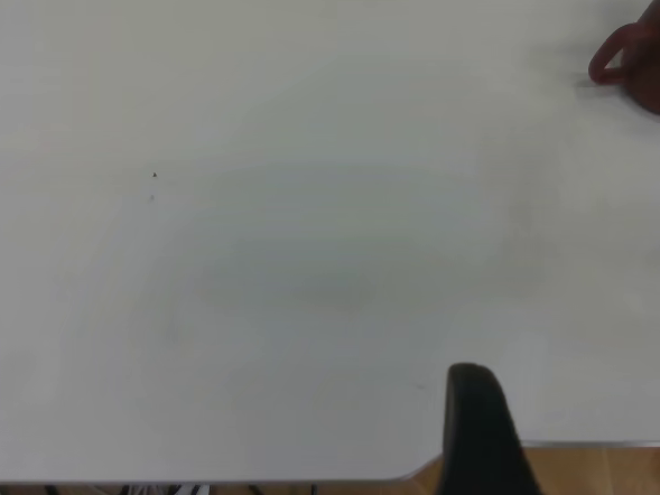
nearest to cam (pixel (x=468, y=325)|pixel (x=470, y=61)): pixel (x=468, y=325)
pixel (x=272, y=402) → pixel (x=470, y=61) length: 33.8 centimeters
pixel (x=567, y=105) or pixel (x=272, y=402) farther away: pixel (x=567, y=105)
